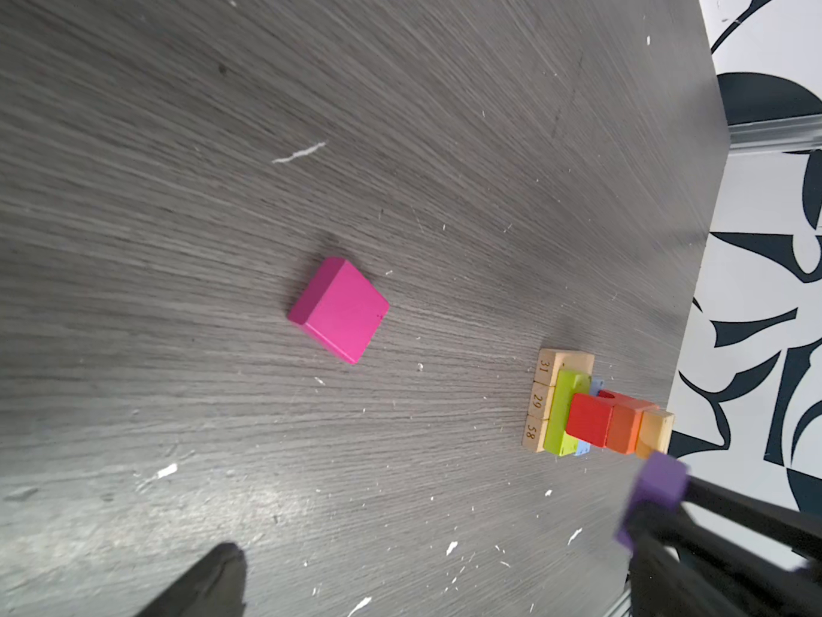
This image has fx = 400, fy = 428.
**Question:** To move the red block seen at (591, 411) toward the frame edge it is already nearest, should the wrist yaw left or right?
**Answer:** left

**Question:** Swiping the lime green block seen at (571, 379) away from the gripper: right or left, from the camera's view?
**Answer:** right

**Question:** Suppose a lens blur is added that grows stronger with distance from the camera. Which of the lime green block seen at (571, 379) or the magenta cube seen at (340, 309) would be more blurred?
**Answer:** the lime green block

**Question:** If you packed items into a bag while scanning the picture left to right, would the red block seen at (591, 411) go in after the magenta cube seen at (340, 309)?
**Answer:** yes

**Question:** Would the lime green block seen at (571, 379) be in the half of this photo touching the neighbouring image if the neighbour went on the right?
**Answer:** yes

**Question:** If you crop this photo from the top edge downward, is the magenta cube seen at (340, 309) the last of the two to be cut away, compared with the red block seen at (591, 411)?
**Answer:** no

